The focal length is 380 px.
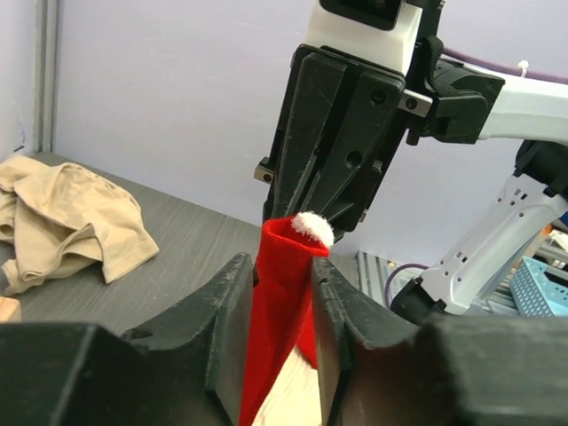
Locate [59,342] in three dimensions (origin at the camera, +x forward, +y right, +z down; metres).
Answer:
(0.034, -0.020, 0.011)

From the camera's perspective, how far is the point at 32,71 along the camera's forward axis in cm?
72.6

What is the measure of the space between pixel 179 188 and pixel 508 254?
62.9 centimetres

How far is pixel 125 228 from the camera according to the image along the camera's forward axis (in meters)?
0.609

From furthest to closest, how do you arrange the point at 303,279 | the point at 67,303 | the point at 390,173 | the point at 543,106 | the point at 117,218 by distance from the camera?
the point at 390,173 → the point at 117,218 → the point at 67,303 → the point at 543,106 → the point at 303,279

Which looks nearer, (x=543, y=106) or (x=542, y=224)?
(x=543, y=106)

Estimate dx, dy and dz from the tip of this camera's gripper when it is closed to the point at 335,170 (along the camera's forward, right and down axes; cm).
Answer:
(4.7, 2.8, -4.0)

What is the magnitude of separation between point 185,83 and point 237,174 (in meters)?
0.202

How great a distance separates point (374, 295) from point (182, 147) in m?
0.487

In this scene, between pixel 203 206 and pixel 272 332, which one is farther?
pixel 203 206

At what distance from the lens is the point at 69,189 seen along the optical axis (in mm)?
632

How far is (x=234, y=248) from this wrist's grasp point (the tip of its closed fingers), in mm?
592

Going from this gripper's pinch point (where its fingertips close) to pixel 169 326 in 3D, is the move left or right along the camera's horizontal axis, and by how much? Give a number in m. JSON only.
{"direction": "left", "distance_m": 0.022}

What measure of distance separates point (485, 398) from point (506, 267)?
55.0cm

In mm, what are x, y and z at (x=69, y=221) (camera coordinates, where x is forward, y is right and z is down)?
(568, -318, 13)

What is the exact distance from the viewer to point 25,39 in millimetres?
683

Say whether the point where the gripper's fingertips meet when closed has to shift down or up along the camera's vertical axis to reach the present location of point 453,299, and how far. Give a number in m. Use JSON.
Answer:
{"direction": "down", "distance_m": 0.093}

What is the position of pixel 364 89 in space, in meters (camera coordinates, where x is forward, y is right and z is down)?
(0.187, 0.039, -0.060)

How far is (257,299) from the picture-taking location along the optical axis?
0.153 m

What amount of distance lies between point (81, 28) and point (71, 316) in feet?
1.786

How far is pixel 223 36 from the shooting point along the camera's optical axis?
695 millimetres

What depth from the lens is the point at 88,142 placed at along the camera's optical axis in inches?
32.12

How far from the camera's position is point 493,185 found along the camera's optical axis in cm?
76.2

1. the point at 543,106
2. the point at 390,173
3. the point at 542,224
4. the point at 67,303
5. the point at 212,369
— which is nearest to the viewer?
the point at 212,369

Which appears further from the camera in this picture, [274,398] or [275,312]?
[274,398]

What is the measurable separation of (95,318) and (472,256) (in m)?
0.493

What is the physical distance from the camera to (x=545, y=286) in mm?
954
